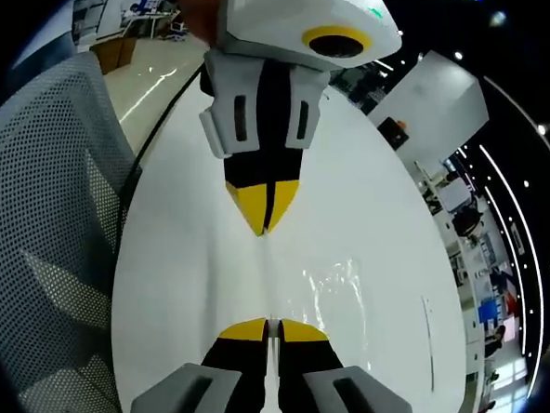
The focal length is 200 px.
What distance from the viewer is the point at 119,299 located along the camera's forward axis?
113 millimetres

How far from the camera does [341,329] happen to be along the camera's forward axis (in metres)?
0.206

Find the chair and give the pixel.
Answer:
[39,228]

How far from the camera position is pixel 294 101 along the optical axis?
0.110 m

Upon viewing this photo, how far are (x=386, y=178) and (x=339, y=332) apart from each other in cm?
62.8

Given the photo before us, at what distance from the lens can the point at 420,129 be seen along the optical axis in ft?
4.611

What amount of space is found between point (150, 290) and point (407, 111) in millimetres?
2122

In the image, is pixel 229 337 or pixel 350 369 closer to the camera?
pixel 350 369

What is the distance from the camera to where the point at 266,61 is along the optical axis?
0.301ft

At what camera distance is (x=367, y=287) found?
0.274 meters

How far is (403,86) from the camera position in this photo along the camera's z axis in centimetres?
132.3

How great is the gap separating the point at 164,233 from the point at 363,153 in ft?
2.223

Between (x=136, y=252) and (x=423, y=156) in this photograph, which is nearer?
(x=136, y=252)

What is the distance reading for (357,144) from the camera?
2.171 ft

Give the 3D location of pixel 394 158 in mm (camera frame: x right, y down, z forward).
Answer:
(693, -291, 971)

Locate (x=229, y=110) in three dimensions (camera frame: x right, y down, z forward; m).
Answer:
(-0.024, -0.053, 0.096)

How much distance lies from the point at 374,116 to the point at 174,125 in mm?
1976

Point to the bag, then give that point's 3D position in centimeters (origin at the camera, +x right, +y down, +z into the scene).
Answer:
(338, 284), at (8.9, 10.6, 24.7)

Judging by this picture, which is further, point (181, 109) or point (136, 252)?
point (181, 109)
